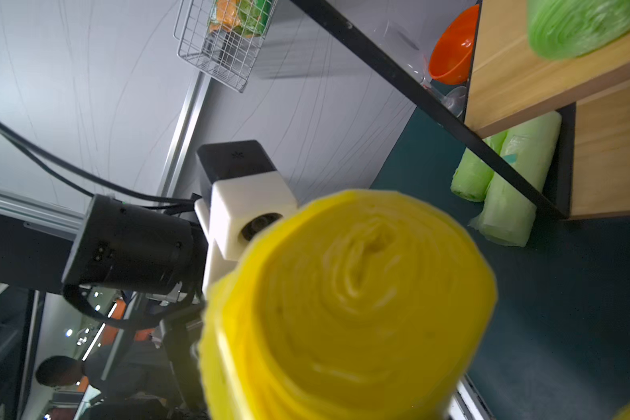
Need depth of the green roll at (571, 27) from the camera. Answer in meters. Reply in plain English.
Measured from the camera, the green roll at (571, 27) is 0.122 metres away.
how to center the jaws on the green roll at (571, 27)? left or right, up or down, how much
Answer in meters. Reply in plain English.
To aim the arm at the green roll at (571, 27), jog it 0.104 metres to the right and 0.112 metres up.
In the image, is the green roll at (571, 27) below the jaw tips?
No.
